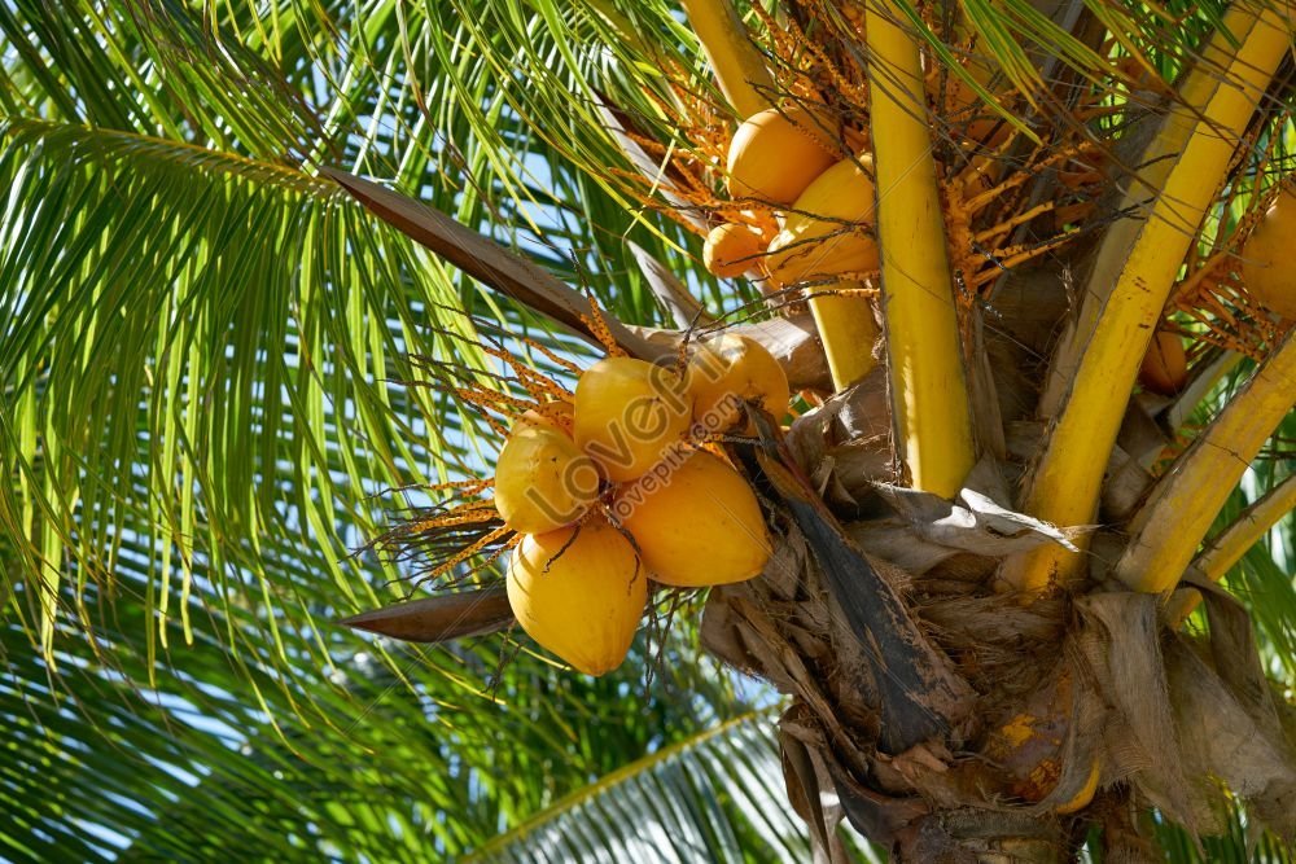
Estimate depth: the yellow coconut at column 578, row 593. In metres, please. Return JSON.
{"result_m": 2.95}
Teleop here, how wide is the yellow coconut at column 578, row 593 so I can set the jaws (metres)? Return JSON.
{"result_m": 0.18}
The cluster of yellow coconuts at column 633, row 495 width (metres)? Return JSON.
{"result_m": 0.39}
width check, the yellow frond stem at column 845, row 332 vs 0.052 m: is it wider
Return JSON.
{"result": true}
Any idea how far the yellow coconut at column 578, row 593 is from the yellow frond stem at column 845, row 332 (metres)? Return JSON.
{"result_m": 0.68}
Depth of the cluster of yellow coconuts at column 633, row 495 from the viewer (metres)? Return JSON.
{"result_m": 2.99}
